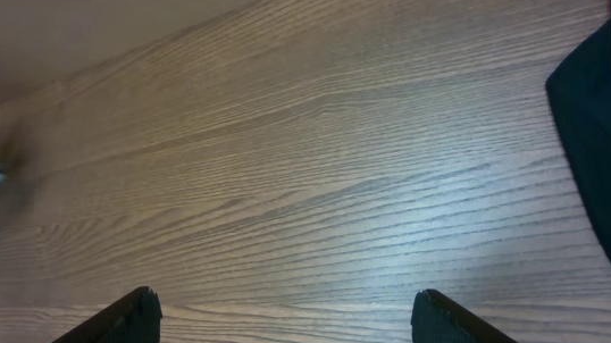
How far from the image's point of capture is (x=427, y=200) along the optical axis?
0.35 meters

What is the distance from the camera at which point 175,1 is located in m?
0.46

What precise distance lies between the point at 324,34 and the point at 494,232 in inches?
10.83

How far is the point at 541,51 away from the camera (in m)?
0.34

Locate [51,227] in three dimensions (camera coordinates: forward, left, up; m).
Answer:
(0.552, 0.398, -0.088)

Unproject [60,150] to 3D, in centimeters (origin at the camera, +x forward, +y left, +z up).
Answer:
(57.7, 40.0, 3.5)

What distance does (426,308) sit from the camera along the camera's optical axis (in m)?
0.09

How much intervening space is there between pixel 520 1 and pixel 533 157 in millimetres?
150

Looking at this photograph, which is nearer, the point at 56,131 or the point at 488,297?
the point at 488,297

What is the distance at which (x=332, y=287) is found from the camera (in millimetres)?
373

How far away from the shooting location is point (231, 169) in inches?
17.49

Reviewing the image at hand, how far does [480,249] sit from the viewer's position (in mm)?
330

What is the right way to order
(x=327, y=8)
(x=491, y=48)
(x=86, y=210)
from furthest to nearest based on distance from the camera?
(x=86, y=210) → (x=327, y=8) → (x=491, y=48)

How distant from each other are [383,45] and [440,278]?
0.24 meters

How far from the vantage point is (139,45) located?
0.55m

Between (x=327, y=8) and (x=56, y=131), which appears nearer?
(x=327, y=8)

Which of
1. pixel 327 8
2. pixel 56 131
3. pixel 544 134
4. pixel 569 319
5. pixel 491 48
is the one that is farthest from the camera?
pixel 56 131

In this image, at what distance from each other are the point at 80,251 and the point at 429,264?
0.48m

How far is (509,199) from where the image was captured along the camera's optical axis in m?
0.33

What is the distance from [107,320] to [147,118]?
493 millimetres

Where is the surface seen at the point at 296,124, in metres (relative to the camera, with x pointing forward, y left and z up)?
(0.421, 0.010, 0.054)

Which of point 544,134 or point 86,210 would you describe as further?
point 86,210

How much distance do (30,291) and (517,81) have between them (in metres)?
0.71
